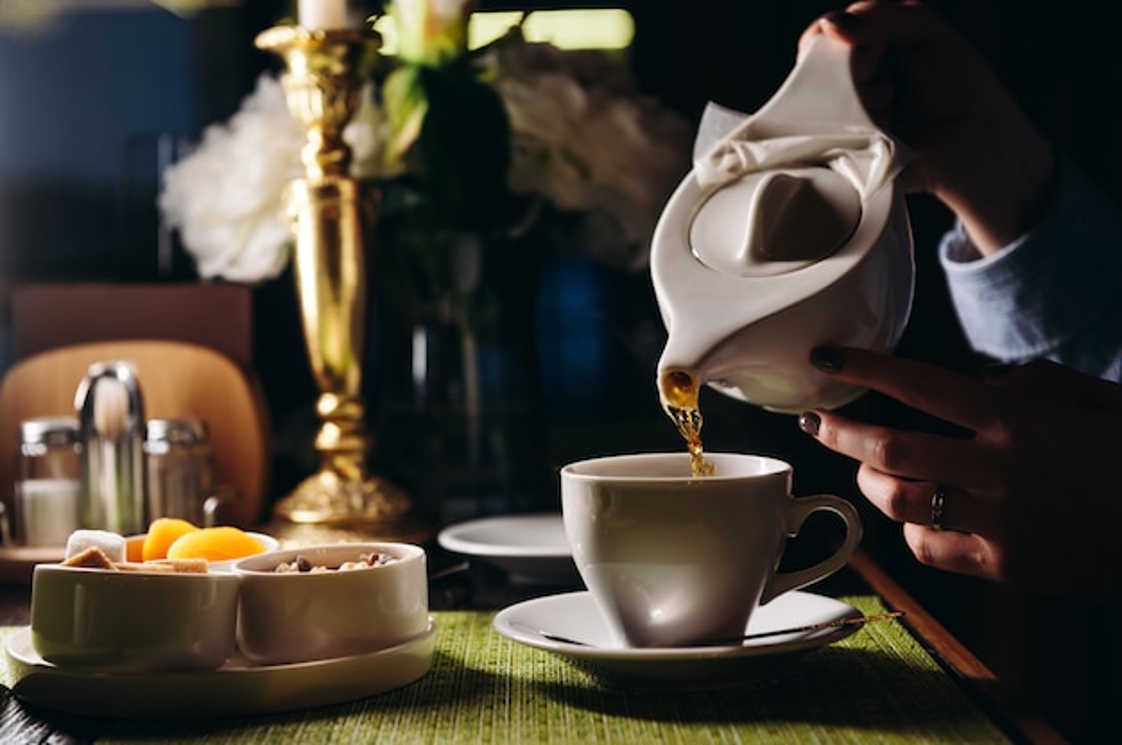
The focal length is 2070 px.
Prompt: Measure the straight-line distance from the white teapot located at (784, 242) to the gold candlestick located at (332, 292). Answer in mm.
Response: Estimated: 442 millimetres.

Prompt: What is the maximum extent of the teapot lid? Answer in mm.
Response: About 76 millimetres.

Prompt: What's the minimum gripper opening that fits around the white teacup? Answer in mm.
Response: Around 79 millimetres, I'd say.

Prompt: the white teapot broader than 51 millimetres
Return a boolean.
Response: True

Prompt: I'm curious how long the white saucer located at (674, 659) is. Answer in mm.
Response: around 142 millimetres

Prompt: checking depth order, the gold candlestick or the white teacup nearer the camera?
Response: Should be the white teacup.

